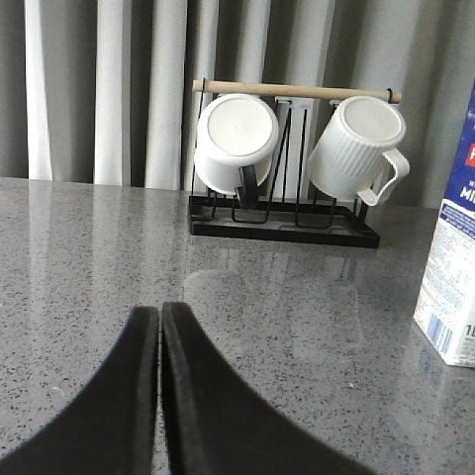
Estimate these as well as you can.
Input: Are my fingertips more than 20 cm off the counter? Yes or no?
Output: no
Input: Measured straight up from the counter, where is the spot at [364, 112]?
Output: 15.2 cm
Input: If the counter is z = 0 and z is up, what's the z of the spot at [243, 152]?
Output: 10.9 cm
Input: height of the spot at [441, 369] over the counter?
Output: 0.0 cm
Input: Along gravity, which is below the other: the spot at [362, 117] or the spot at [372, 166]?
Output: the spot at [372, 166]
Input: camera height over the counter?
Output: 19.8 cm
